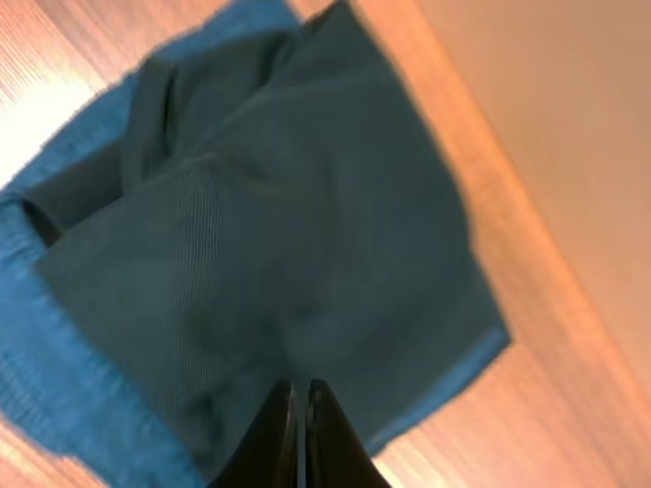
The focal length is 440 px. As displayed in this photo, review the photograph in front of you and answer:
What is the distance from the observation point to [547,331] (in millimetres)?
459

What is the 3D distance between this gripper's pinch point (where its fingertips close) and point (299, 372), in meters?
0.125

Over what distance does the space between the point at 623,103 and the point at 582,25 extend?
6.4 centimetres

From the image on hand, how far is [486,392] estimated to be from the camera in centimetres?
42.3

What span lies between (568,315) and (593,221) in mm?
113

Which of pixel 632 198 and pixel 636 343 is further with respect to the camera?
pixel 636 343

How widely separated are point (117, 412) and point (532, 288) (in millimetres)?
399

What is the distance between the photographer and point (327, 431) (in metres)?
0.069

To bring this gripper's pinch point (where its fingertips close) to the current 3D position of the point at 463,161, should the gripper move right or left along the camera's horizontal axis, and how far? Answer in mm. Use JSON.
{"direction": "right", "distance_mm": 135}

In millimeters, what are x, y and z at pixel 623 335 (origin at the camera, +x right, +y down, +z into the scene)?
(318, 98, 481)

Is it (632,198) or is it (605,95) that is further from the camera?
(632,198)

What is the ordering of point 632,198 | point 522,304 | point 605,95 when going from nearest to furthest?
point 605,95 < point 632,198 < point 522,304

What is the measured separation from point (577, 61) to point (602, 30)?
2.9 centimetres

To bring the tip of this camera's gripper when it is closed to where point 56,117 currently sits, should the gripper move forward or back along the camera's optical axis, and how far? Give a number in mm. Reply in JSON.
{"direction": "forward", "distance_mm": 185}

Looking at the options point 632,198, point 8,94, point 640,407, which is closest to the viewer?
point 8,94

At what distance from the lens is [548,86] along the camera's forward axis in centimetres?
36.0

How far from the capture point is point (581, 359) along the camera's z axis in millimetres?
477

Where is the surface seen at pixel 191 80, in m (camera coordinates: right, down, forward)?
(-0.064, -0.078, 0.207)

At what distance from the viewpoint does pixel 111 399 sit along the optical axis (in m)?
0.196

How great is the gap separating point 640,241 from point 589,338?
0.141m

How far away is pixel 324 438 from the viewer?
6.7 cm

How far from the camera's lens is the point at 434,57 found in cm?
41.2

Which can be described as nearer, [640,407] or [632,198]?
[632,198]

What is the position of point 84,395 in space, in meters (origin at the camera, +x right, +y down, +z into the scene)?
(-0.109, 0.068, 0.193)

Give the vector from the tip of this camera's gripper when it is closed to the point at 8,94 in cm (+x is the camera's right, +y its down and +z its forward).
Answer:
(-19.7, -13.0, 17.4)

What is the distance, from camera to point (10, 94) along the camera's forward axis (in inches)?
10.60

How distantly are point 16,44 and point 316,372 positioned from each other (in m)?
0.279
